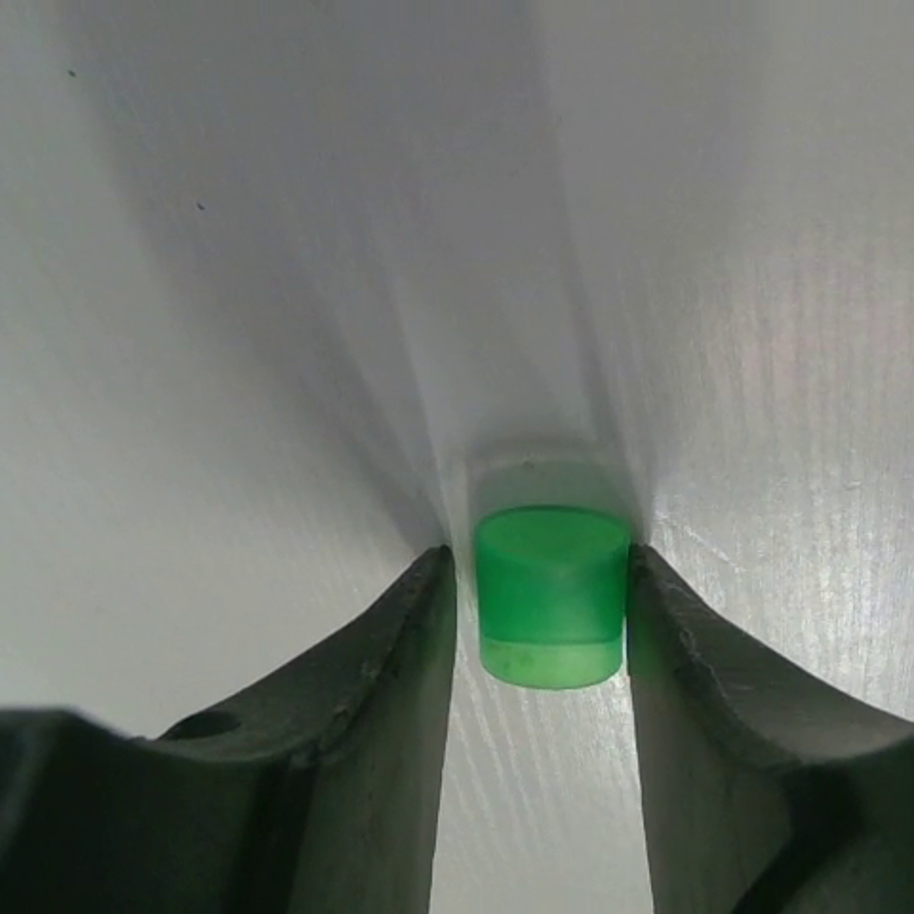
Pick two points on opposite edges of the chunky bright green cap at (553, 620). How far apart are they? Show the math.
Physical size ≈ 3.2 cm
Edge pixels: (553, 507), (553, 688)
Apparent size = 688 − 507 = 181 px
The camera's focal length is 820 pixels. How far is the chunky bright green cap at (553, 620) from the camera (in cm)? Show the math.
Depth = focal length × physical size / apparent size = 820 × 3.2 / 181 = 14.5 cm
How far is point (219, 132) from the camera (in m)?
0.106
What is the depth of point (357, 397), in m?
0.130
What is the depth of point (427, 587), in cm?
11.8
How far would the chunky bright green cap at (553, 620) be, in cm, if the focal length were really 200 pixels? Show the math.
Depth = focal length × physical size / apparent size = 200 × 3.2 / 181 = 3.5 cm
